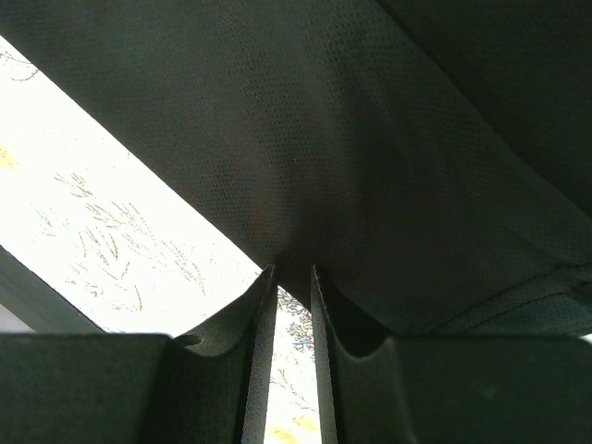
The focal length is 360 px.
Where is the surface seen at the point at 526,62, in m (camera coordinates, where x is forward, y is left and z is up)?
(0.082, -0.052, 0.037)

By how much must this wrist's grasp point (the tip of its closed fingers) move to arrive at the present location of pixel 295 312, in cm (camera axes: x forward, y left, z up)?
(2.7, -0.1, -2.3)

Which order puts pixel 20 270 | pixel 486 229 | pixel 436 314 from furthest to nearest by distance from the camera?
pixel 20 270, pixel 436 314, pixel 486 229

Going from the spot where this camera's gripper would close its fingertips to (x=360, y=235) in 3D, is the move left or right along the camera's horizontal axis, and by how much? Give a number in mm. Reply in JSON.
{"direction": "right", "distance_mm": 24}

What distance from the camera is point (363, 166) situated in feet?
0.379

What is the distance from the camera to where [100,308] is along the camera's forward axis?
276 mm

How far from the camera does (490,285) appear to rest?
11.5cm

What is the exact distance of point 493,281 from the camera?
0.114 meters

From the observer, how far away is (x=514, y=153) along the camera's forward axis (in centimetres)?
9.3

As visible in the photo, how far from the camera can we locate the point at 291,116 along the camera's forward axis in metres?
0.117

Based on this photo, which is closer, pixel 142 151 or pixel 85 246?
pixel 142 151

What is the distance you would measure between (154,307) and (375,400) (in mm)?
217

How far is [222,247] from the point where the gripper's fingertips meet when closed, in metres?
0.041

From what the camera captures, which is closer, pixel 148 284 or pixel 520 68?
pixel 520 68

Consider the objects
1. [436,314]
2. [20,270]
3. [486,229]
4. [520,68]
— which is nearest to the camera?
[520,68]

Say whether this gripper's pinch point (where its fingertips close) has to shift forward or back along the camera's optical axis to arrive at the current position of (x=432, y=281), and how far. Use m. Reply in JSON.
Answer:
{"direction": "back", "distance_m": 0.023}

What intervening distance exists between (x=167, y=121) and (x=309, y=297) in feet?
0.306

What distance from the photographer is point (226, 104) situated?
125 mm

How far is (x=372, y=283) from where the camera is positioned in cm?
14.0

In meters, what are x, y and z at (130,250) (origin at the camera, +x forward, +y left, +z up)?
(0.208, 0.095, -0.014)

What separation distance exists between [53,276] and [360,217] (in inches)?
10.40

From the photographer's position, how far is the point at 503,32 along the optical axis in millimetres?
80

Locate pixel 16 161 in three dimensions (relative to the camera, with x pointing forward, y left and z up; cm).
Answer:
(20.7, 16.1, 3.7)

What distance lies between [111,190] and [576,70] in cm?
18.8

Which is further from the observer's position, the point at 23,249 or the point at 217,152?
the point at 23,249

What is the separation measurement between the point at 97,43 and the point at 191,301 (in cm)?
13.7

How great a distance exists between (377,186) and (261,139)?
4.3 centimetres
